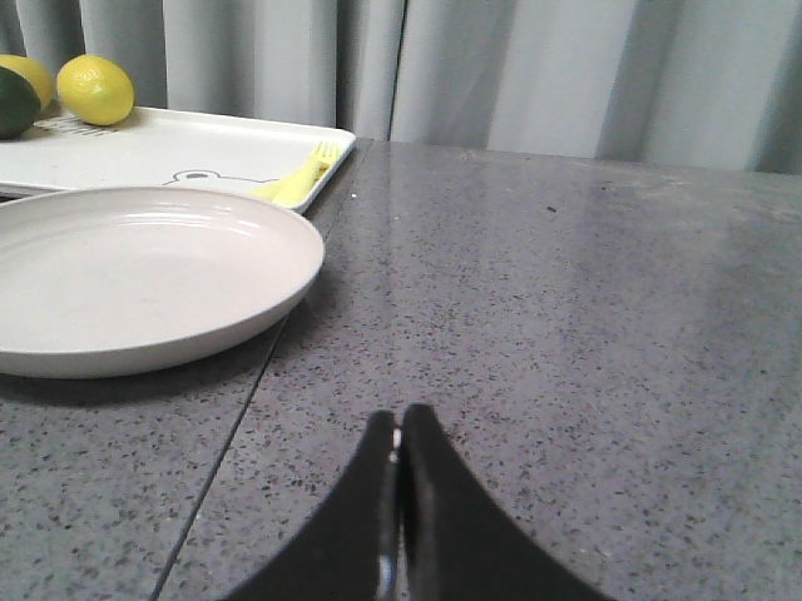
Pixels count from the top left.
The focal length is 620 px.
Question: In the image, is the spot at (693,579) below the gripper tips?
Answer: Yes.

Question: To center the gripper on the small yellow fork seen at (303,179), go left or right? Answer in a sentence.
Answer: Aligning the TCP with the small yellow fork seen at (303,179) requires a shift to the left.

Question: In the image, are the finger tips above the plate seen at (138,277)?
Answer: No.

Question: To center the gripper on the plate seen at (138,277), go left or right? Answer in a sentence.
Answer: Aligning the TCP with the plate seen at (138,277) requires a shift to the left.

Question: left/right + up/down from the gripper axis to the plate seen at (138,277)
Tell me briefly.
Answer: You'd move 14.6 centimetres left and 4.4 centimetres down.

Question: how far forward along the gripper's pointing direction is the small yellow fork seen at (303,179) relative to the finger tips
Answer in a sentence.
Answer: The forward offset of the small yellow fork seen at (303,179) from the gripper's fingertips along the gripper's axis is 39.1 centimetres.

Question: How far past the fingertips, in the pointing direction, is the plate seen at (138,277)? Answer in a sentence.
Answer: To be level with the plate seen at (138,277), the gripper must still advance 22.1 centimetres.

